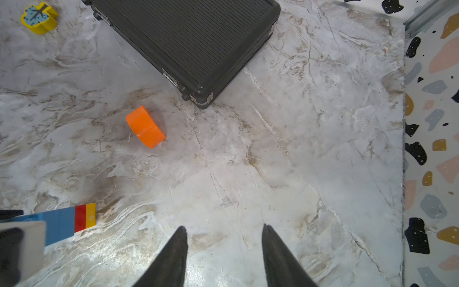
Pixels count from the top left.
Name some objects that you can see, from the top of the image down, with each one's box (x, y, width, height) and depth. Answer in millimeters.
- black briefcase: [82, 0, 198, 109]; 248 mm
- orange plastic block: [126, 105, 40, 44]; 247 mm

